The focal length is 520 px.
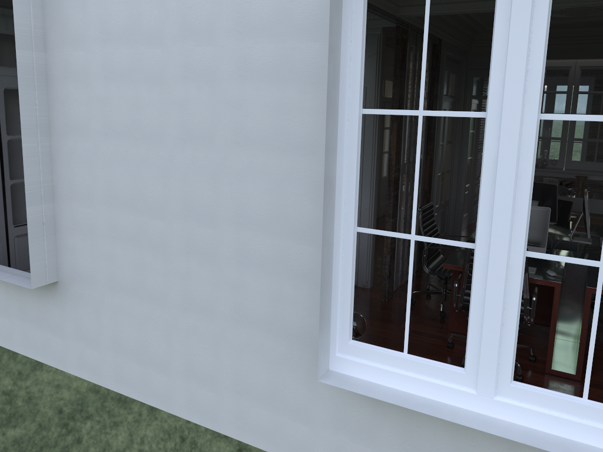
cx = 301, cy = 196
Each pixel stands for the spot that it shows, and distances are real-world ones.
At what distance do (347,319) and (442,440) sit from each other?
0.73 m

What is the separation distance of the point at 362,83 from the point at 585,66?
600 centimetres

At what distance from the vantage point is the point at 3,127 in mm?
4935

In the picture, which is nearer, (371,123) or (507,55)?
(507,55)

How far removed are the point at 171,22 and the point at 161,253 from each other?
4.49 feet

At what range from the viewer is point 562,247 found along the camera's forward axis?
515 centimetres

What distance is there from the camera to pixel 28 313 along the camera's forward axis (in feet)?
13.1

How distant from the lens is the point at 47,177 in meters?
3.59

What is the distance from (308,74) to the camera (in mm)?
2567

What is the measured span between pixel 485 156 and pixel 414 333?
2.90m

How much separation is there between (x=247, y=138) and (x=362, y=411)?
1542 millimetres

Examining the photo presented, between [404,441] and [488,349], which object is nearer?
[488,349]

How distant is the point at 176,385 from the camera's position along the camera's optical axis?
10.9 feet

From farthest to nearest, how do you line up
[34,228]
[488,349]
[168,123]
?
[34,228] → [168,123] → [488,349]

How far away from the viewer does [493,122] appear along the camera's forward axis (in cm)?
207

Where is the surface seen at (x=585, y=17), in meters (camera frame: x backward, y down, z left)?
(-5.67, -1.95, -3.09)

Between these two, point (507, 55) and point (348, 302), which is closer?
point (507, 55)

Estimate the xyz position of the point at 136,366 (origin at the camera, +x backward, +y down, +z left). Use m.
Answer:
(-3.47, 1.13, 1.10)

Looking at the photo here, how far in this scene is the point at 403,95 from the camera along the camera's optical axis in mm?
5118

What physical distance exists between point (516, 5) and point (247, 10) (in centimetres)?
133

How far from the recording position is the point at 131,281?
11.1 ft

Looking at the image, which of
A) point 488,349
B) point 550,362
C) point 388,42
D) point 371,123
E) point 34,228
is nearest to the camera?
point 488,349

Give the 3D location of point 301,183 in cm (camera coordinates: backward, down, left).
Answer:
(-267, -7, 0)
